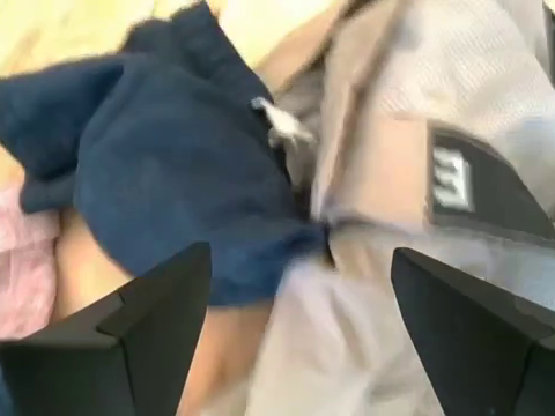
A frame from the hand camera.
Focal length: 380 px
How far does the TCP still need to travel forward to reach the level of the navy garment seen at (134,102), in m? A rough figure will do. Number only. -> 0.11
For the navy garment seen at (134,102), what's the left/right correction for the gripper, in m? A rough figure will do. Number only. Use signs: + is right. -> -0.08
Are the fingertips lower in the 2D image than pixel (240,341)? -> no
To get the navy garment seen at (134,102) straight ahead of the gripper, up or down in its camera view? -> up
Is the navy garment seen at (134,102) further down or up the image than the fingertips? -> up
